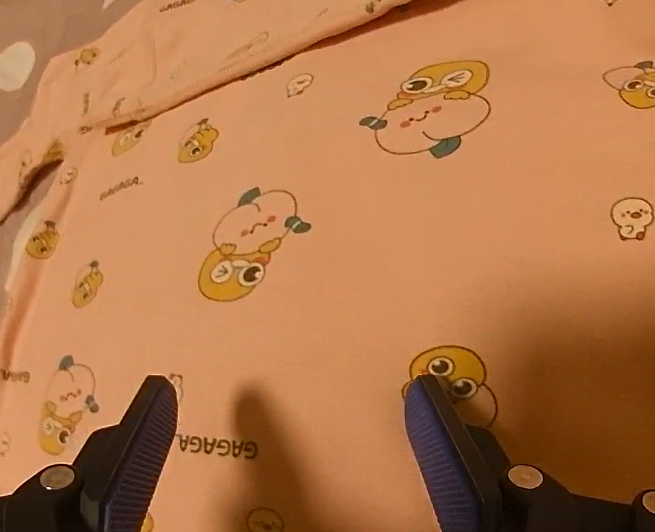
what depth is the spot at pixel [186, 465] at 14.1 cm
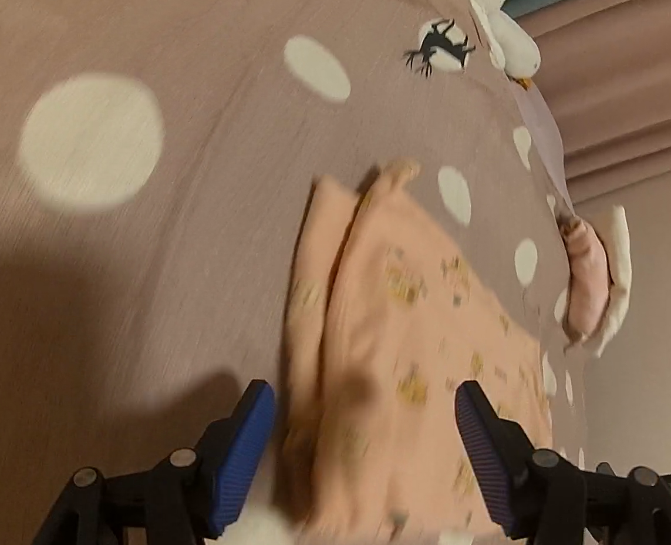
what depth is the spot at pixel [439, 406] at 21.3 cm
